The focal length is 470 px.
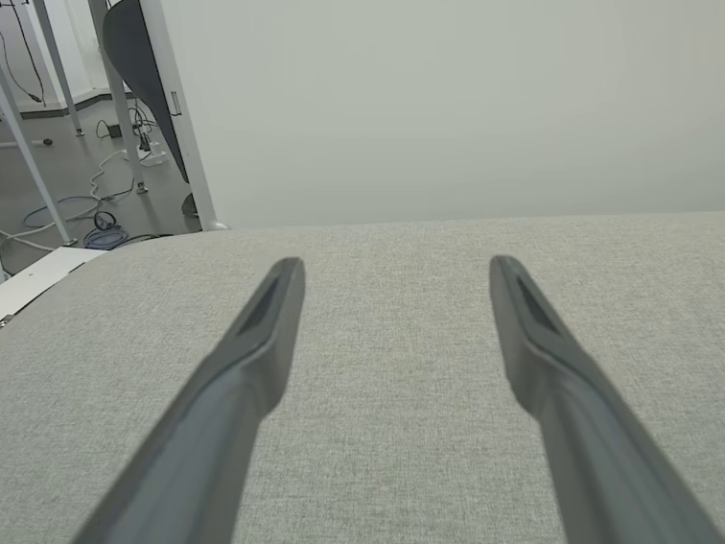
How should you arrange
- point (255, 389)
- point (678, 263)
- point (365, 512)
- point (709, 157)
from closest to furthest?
point (255, 389)
point (365, 512)
point (678, 263)
point (709, 157)

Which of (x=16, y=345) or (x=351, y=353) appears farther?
(x=16, y=345)

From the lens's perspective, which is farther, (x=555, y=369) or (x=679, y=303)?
(x=679, y=303)

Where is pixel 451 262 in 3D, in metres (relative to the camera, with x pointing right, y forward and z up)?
(0.075, 0.389, 0.009)

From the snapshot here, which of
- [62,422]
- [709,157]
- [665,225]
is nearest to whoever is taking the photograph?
[62,422]

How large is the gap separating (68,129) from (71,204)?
1154mm

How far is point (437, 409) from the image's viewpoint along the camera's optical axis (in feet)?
0.872

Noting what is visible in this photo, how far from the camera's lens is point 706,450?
8.92 inches

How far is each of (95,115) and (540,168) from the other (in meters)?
2.729

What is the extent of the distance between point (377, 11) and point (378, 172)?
0.729 feet

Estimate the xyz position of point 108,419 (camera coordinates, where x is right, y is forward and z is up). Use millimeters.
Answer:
(-153, 289, -89)

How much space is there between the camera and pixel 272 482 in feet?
0.798

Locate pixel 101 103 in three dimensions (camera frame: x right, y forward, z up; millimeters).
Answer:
(-1574, 2765, 1020)

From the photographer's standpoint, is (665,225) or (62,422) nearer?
(62,422)

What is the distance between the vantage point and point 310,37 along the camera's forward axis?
60.5cm

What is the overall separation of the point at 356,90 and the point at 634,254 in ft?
1.392

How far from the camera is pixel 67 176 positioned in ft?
6.155

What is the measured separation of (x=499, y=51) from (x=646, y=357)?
45.9 cm

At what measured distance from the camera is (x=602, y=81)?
59.0cm

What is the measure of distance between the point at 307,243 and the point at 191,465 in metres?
0.396

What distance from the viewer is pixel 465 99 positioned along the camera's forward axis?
24.66 inches

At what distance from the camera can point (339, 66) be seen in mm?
621

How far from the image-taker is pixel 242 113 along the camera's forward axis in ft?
2.224
